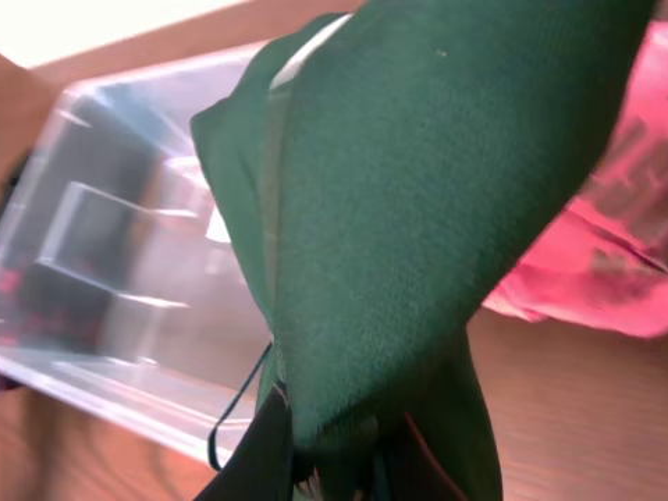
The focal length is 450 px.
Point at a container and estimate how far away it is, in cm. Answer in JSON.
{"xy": [110, 315], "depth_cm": 49.3}
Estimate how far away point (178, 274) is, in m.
0.485
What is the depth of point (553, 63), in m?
0.063
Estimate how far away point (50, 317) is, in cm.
44.5
